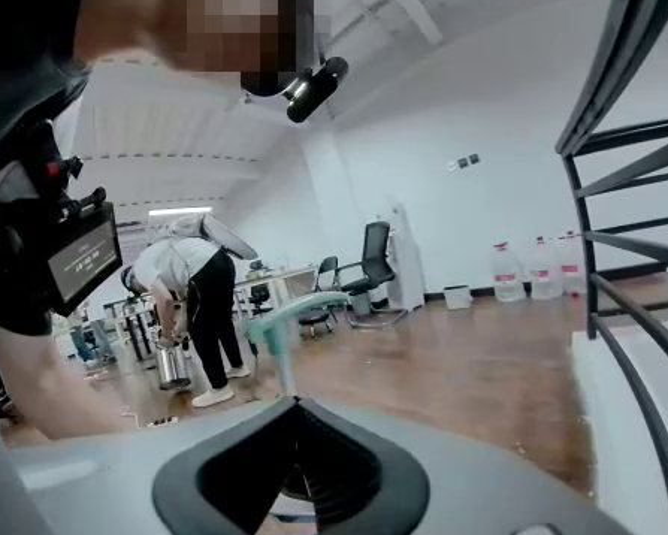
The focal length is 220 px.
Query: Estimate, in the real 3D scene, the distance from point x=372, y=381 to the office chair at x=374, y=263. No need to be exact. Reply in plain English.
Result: Around 114 cm, point to point.
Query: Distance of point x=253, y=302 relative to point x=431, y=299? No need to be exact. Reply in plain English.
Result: 286 cm or so.
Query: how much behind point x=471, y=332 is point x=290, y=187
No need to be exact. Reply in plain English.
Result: It's 183 cm farther away.
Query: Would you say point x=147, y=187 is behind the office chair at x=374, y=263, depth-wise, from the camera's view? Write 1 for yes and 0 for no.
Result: 1
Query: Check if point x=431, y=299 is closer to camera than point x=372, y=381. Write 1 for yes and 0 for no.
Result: 0
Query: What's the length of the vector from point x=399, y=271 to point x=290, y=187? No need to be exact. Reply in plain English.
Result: Best guess: 205 cm.
